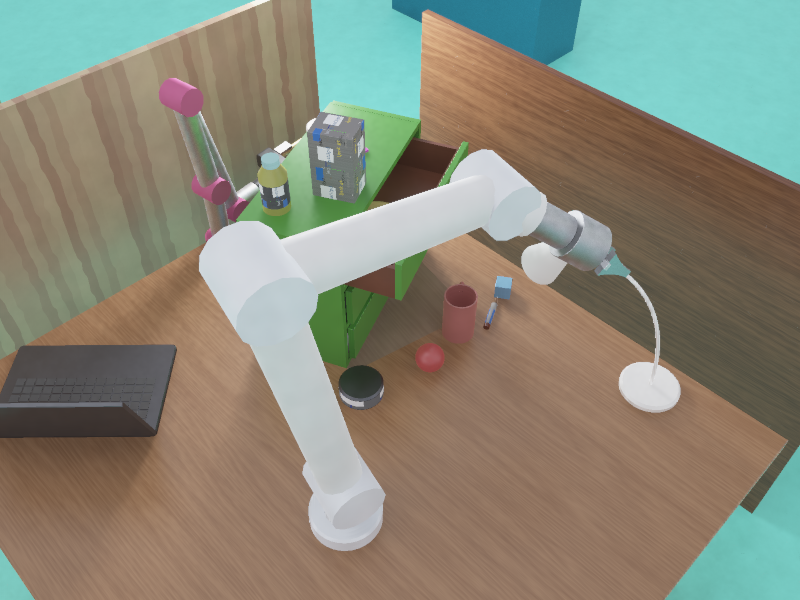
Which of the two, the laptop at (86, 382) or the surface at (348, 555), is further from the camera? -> Looks like the laptop at (86, 382).
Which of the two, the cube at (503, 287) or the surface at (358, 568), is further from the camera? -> Looks like the cube at (503, 287).
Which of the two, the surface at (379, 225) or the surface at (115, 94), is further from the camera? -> Looks like the surface at (115, 94).
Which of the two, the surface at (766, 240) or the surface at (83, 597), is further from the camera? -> Looks like the surface at (766, 240).
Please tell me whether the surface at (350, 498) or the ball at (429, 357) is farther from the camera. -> I think the ball at (429, 357).
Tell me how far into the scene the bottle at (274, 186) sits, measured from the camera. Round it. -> The camera is 130 cm from the bottle at (274, 186).
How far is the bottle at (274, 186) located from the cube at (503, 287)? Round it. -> ~56 cm
